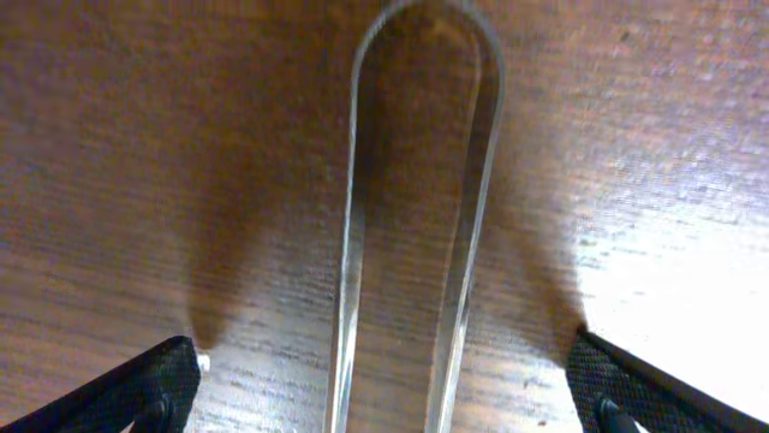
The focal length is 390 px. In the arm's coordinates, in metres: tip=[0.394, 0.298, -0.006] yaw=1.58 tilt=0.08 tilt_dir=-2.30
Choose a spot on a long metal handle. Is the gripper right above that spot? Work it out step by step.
Long metal handle: pixel (489, 90)
Spot straight below the gripper: (382, 346)
Gap right in the picture ≈ 0.019 m
Gap up in the picture ≈ 0.062 m
Picture right, in the arm's axes = (cos(yaw), sin(yaw)) = (cos(1.58), sin(1.58)) = (-0.009, 1.000)
Picture up, in the arm's axes = (-sin(yaw), cos(yaw)) = (-1.000, -0.009)
Move = gap right × picture right + gap up × picture up = 0.019 × (-0.009, 1.000) + 0.062 × (-1.000, -0.009) = (-0.062, 0.018) m
Target = tip + move = (0.394, 0.298) + (-0.062, 0.018) = (0.332, 0.316) m
Length of the move = √((-0.062)² + 0.018²) = 0.065 m
Lined up (within 0.02 m)? 0.065 ≥ 0.02, so no
